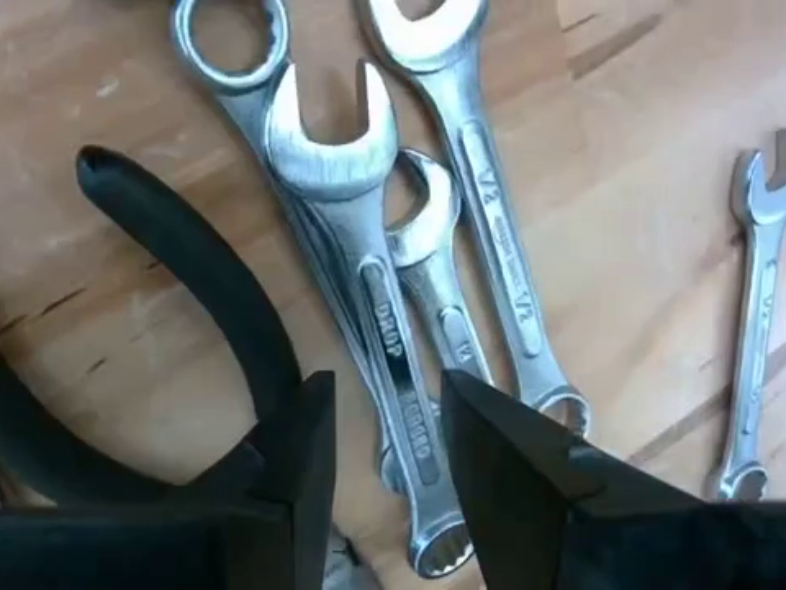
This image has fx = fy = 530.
Q: From where the fingers are now, what move reaches the wrench shank at column 402, row 412? Give all three directions. Measure in centimeters.
A: 0.5 centimeters right, then 1.2 centimeters down, then 0.9 centimeters forward
